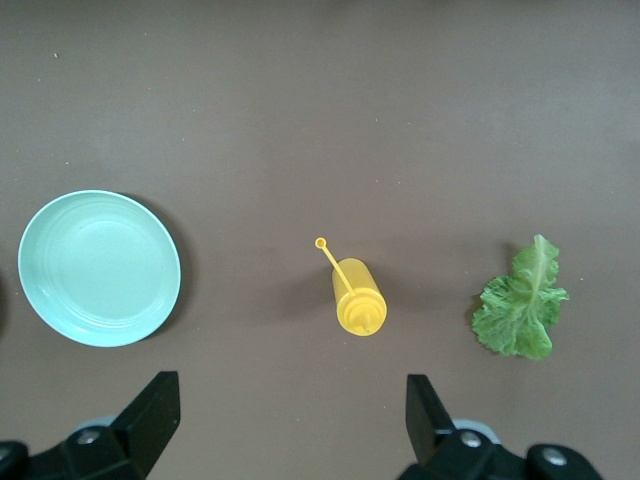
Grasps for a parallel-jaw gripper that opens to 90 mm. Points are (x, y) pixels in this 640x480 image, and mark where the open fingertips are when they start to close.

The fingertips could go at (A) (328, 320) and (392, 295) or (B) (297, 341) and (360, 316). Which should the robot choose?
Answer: A

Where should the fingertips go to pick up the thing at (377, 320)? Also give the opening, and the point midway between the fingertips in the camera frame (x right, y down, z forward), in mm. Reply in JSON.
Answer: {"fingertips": [[325, 311], [390, 289]], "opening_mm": 68, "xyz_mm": [35, 58, 381]}

